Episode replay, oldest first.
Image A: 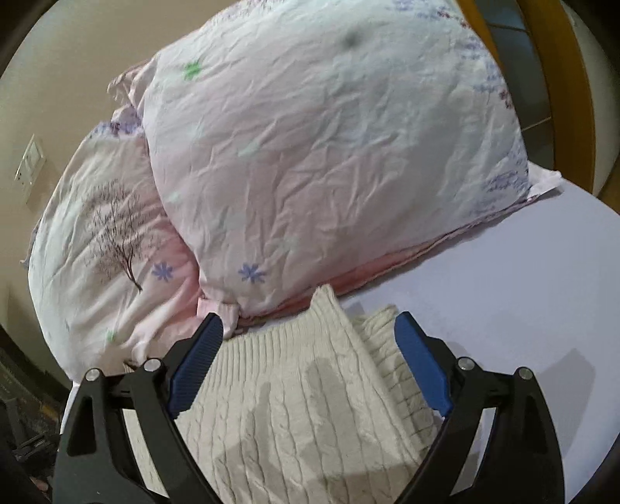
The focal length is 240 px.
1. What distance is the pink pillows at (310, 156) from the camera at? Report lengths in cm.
Approx. 17.8 cm.
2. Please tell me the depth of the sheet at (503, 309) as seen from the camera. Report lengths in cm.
Approx. 14.5 cm.
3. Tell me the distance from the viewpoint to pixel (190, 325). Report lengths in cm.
Approx. 26.0 cm.
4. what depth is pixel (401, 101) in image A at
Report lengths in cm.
Approx. 15.2 cm.
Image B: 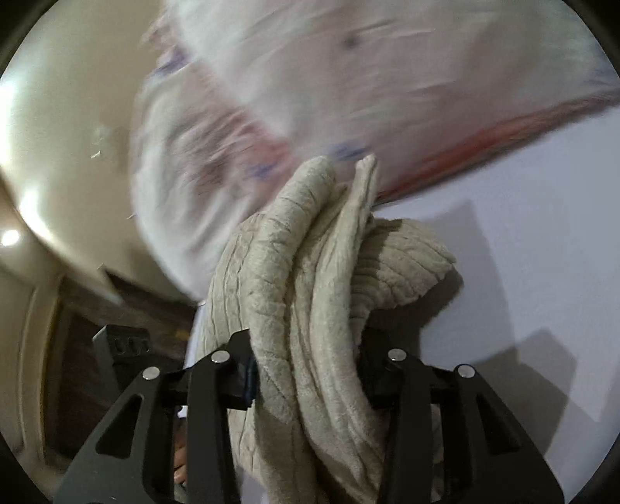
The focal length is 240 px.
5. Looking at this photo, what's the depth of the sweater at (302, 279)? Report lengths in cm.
Approx. 9.5 cm.
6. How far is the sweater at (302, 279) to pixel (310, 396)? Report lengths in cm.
Approx. 4.6 cm.
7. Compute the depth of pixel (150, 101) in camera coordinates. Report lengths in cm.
Approx. 23.1 cm.
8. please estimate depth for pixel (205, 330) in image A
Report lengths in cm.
Approx. 9.5 cm.
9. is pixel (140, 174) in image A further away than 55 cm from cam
No.
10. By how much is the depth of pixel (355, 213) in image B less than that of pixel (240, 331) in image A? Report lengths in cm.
16.1 cm.
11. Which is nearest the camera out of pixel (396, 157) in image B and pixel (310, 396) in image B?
Pixel (310, 396) in image B.
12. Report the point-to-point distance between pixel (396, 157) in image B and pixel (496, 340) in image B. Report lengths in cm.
Approx. 17.3 cm.
